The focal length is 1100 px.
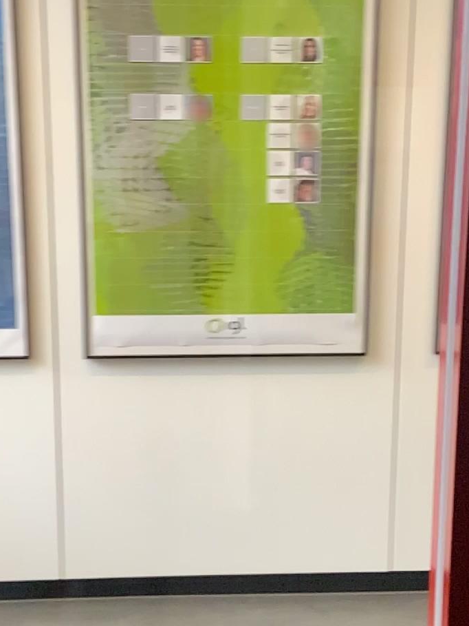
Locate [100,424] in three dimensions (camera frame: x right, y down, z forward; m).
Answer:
(-0.41, 0.35, 3.39)

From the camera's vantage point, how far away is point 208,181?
3458 millimetres

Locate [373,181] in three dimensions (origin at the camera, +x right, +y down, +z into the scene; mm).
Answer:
(447, -418, 3533)

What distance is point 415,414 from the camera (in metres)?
3.72

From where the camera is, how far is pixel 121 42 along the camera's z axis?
11.1 ft

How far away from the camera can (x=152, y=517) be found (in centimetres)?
365

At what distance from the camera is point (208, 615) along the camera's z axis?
3571 mm

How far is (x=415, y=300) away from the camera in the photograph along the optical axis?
367 centimetres

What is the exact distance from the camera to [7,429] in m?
3.55

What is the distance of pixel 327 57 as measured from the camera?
3.43 meters

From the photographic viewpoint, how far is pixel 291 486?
3686mm
